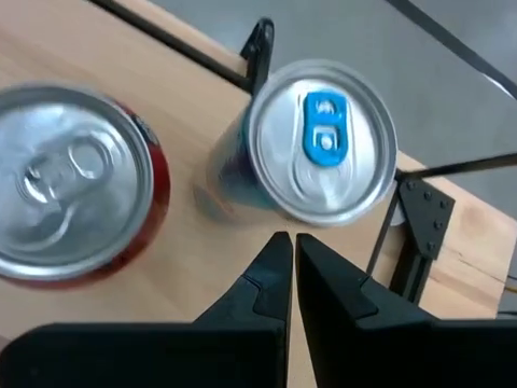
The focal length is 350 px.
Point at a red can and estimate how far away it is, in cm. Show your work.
Location: (50, 183)
Edges: (21, 281), (79, 90)
Span in pixels = √((79 − 21)² + (281 − 90)²) = 200 px
Physical span ≈ 5.5 cm
Depth = focal length × physical span ÷ span in pixels = 350 × 5.5 ÷ 200 = 9.6 cm
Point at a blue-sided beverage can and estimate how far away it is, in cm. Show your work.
Location: (302, 163)
Edges: (243, 111), (365, 212)
Span in pixels = √((365 − 243)² + (212 − 111)²) = 158 px
Physical span ≈ 4.9 cm
Depth = focal length × physical span ÷ span in pixels = 350 × 4.9 ÷ 158 = 10.9 cm
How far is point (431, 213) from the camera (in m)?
0.310
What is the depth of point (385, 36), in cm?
135.4
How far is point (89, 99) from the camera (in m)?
0.101
